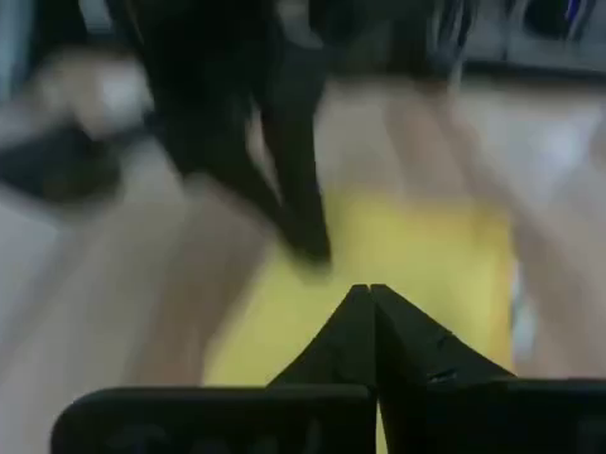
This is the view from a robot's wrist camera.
**Could you tell me how far apart point 206,126 and point 385,194 really are? (in cm)**
13.2 cm

**Distance of point 90,72 from the lens? (in cm)**
38.8 cm

**Point 224,269 or point 216,49, which one's closer?**
Point 216,49

**Estimate the distance between the camera and point 206,126. (in cm)**
15.8 cm

**Is point 385,194 more distant from the camera than 30 cm? Write 1 for yes and 0 for no.**
0

**What's the depth of point 356,223 in this frame? (in cm)**
22.6 cm

**depth of point 365,230
(in cm)**
22.2 cm

**What's the as-the-crow-flies distance from point 365,230 to point 356,223? (in cm)**
0.7 cm

